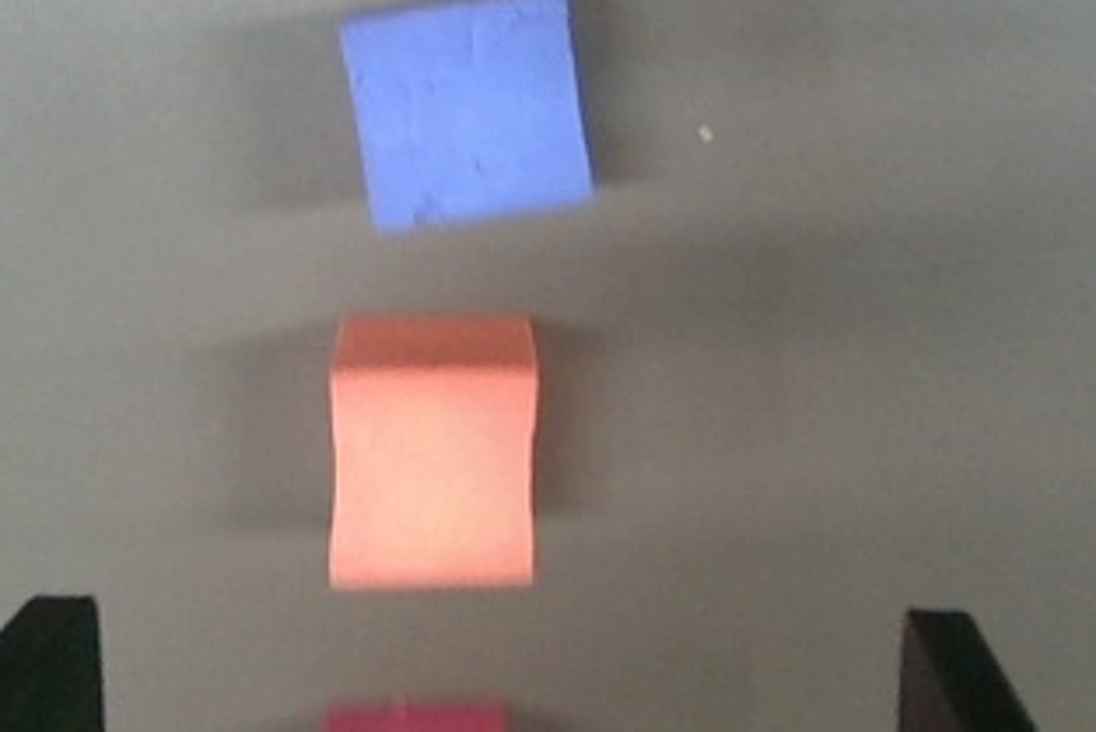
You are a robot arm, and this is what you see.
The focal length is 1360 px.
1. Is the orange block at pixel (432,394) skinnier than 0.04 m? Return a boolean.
False
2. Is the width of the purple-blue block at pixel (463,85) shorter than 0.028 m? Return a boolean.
False
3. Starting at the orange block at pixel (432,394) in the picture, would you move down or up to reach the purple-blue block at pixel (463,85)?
Up.
